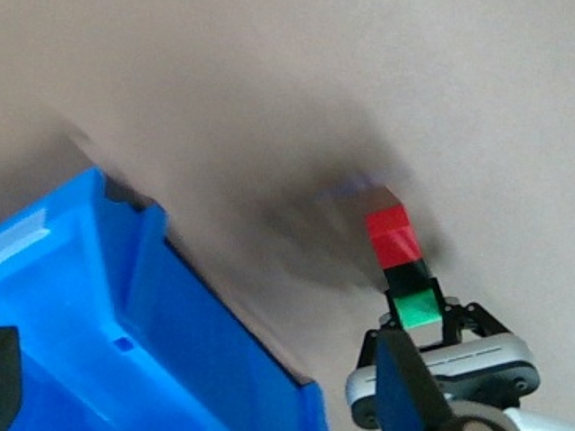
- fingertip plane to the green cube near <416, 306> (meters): 0.290
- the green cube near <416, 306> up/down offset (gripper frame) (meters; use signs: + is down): 0.091
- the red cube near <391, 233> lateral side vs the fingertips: right
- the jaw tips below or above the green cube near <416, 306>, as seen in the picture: below
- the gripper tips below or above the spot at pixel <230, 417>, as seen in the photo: above
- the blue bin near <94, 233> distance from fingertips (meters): 0.250
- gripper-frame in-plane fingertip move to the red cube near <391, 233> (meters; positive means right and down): [0.129, 0.037]
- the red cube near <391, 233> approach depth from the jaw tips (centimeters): 30.2
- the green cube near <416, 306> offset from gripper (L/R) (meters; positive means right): 0.146
